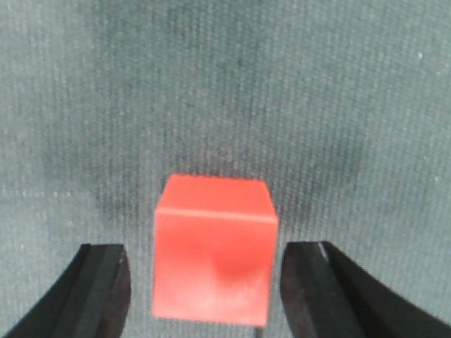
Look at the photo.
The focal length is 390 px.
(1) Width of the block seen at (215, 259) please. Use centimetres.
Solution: 3.2 cm.
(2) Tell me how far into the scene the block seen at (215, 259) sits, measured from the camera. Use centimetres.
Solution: 10.5 cm.
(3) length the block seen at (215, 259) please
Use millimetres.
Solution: 45 mm.
